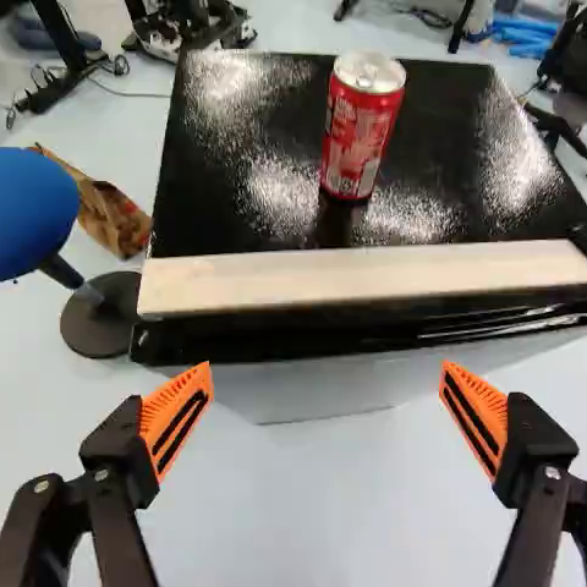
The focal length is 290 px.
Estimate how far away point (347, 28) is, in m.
2.113
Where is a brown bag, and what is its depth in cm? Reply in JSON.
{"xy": [104, 210], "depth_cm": 92.9}
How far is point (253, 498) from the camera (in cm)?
84.5
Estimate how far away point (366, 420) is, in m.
0.968
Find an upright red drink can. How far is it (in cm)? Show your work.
Position in the image: (362, 126)
Opposite edges: (325, 121), (392, 130)
Apparent span = √((392 - 325)² + (130 - 121)²) = 68 px
Real span ≈ 5.7 cm
Depth = focal length · real span / apparent span = 290 · 5.7 / 68 = 24.3 cm
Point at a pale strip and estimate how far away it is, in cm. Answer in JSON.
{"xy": [360, 278], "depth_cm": 25.8}
